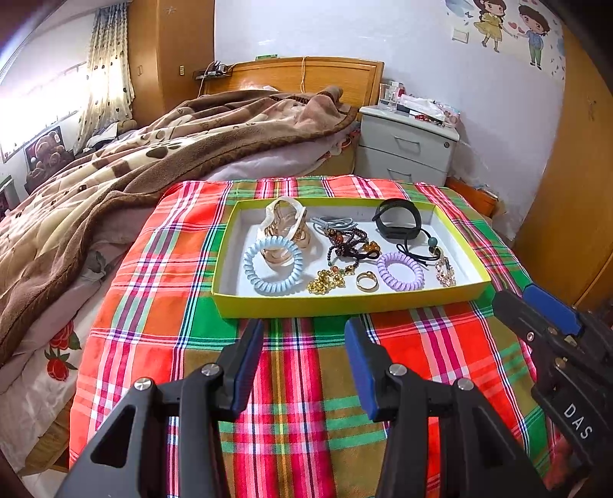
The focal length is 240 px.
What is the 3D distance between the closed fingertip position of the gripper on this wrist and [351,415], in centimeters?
8.3

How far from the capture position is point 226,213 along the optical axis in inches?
12.29

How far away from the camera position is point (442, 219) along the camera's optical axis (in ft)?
0.914

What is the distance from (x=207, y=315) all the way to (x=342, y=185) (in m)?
0.283

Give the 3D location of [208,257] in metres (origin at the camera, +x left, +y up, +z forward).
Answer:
(0.105, 0.007, 0.248)

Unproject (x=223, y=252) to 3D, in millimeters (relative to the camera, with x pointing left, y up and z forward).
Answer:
(77, 11, 221)

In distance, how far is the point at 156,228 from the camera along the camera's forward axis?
0.909 feet

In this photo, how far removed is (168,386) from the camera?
0.069 m

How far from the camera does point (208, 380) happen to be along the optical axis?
6.9cm

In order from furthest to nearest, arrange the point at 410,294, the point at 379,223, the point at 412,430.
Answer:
the point at 379,223
the point at 410,294
the point at 412,430

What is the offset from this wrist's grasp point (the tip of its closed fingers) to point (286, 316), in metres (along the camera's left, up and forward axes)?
(0.014, -0.011, 0.066)

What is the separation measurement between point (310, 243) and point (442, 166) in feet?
2.554

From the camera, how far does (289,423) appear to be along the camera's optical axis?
5.41 inches

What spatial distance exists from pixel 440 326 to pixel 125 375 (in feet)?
0.950

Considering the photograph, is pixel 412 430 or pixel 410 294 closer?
pixel 412 430

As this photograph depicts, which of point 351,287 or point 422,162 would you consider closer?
point 351,287

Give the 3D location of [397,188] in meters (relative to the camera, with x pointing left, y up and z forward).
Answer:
(-0.163, 0.130, 0.371)

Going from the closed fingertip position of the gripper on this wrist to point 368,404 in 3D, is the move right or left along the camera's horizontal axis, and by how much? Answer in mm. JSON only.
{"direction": "right", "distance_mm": 23}

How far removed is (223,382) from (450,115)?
1246mm

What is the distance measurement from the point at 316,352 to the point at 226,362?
0.353 feet

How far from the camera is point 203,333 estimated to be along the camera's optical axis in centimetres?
18.3

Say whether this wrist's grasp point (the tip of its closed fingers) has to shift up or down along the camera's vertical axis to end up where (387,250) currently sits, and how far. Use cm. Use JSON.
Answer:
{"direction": "up", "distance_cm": 5.0}

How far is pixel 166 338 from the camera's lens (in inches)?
6.90

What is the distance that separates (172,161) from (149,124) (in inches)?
70.84

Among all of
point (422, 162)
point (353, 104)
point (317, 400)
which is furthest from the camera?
point (353, 104)

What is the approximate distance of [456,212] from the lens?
0.341 m

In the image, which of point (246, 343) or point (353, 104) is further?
point (353, 104)
